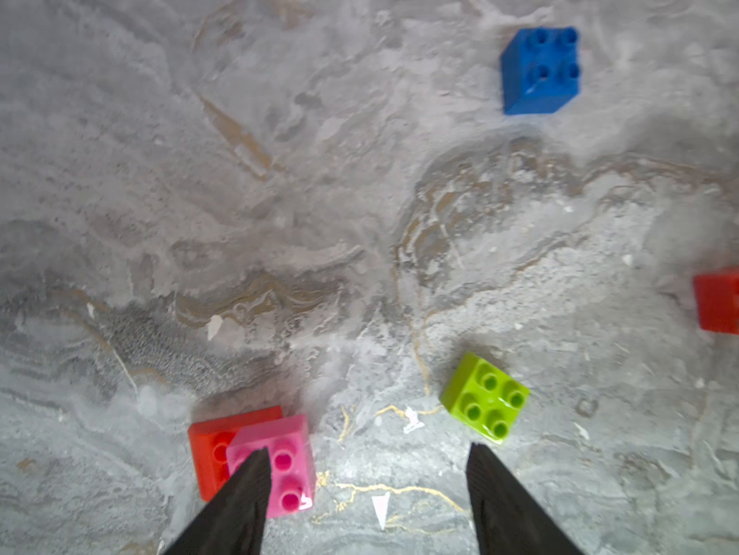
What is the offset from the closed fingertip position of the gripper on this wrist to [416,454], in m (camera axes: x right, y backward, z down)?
(0.026, -0.078, 0.040)

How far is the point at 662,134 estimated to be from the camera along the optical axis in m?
0.184

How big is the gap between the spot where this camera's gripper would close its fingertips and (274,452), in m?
0.052

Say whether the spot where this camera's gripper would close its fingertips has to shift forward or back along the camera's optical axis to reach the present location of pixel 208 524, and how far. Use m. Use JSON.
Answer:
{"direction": "back", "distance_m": 0.030}

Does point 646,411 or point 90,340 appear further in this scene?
point 646,411

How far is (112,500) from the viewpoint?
0.159 meters

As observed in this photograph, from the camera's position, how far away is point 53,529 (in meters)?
0.156

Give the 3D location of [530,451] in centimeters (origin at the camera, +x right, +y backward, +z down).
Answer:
(9.3, -17.7, 9.4)

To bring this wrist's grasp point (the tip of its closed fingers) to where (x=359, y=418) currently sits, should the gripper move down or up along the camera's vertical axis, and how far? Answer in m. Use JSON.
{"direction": "down", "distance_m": 0.020}

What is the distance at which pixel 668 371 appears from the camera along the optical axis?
18.4cm

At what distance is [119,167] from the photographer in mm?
160

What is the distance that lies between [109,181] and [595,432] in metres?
0.297

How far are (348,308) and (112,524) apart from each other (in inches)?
6.36

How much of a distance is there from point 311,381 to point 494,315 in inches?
4.24

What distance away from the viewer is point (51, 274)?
15.7cm

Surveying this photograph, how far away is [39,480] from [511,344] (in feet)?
0.850

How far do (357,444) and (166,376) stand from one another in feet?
0.350

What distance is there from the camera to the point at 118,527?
15.9 cm

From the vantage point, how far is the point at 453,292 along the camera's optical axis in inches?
6.85

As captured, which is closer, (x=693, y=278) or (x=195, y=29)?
(x=195, y=29)

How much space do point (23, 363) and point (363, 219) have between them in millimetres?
186

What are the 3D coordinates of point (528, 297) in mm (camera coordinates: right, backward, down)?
(91, -177, 11)

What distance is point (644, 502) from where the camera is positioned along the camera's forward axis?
0.599 feet

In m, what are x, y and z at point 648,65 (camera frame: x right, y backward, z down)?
(0.162, -0.183, -0.115)

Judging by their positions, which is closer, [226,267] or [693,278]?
[226,267]
